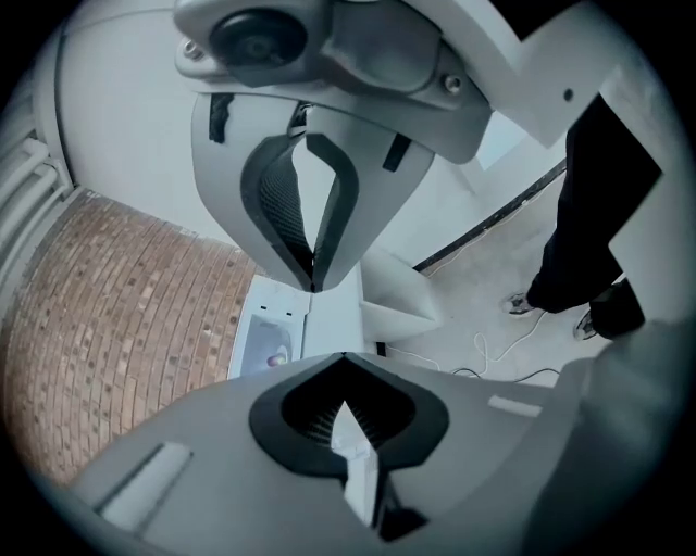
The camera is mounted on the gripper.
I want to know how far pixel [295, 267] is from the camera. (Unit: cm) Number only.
11.3
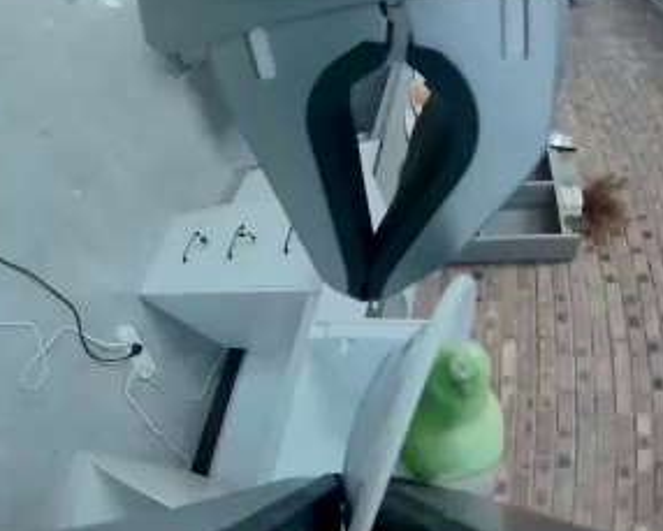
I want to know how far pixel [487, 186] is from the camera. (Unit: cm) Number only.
10.3
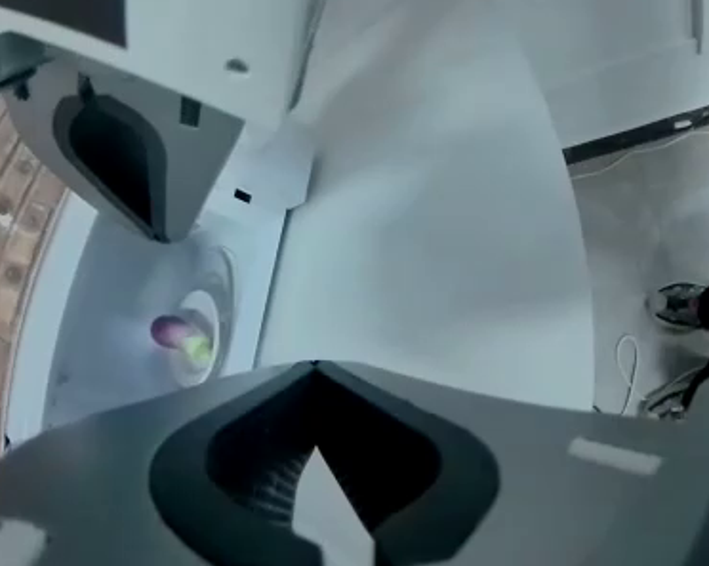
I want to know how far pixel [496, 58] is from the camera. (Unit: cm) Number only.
21.8
